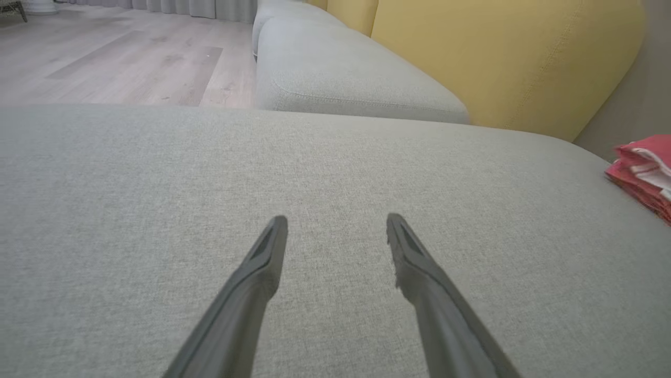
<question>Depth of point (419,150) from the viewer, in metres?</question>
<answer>About 0.321m.</answer>
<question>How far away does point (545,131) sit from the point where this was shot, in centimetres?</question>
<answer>About 67.6cm.</answer>
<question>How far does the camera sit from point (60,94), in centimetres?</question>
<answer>About 102.7cm.</answer>
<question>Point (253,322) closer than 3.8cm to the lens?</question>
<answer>No.</answer>
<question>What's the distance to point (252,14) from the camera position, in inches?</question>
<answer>About 116.8in.</answer>
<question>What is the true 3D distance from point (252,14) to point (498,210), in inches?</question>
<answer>About 144.9in.</answer>
